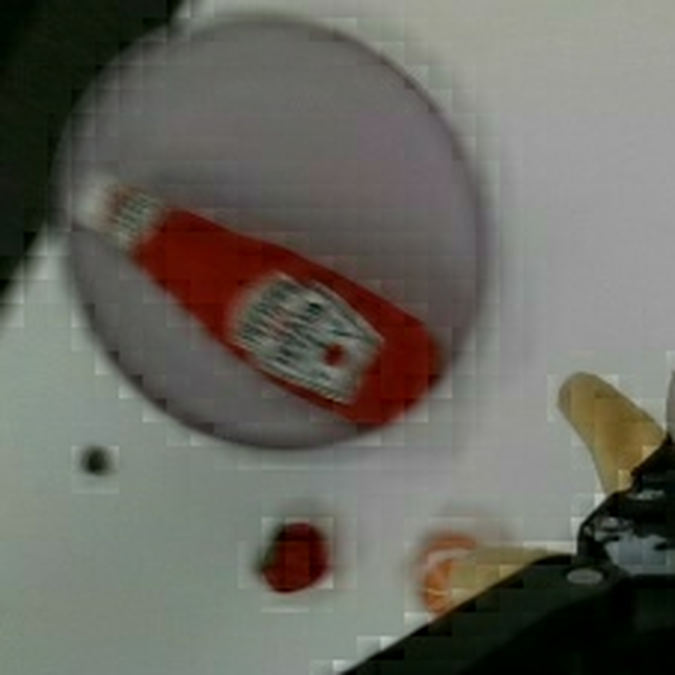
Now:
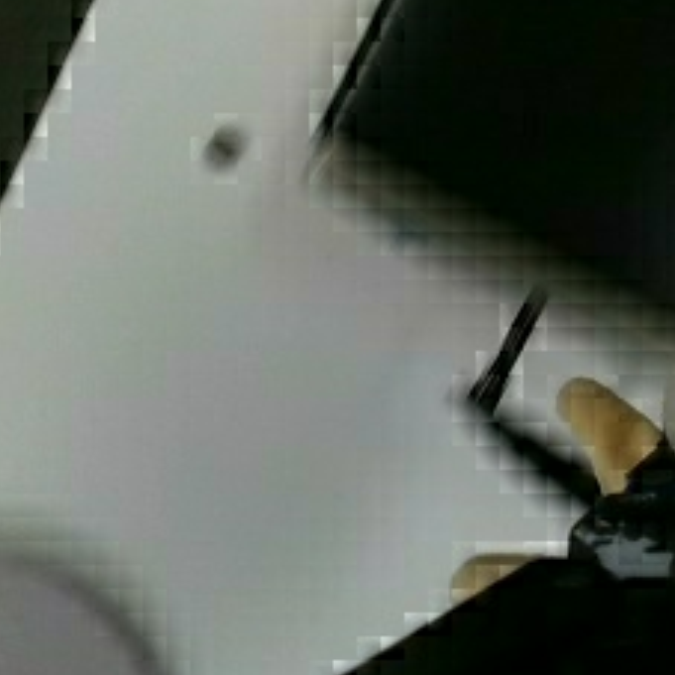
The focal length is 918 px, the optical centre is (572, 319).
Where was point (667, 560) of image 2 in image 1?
on the gripper
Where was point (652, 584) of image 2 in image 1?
on the gripper
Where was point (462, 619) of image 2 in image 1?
on the gripper
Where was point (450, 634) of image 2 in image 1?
on the gripper
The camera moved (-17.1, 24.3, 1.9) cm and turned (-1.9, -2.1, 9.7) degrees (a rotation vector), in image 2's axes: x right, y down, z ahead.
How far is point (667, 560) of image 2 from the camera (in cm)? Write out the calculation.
Same point in image 1: it moves with the camera, so can't triangulate
Estimated depth: about 11.6 cm
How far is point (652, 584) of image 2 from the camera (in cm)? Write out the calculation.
Same point in image 1: it moves with the camera, so can't triangulate
Estimated depth: about 11.0 cm
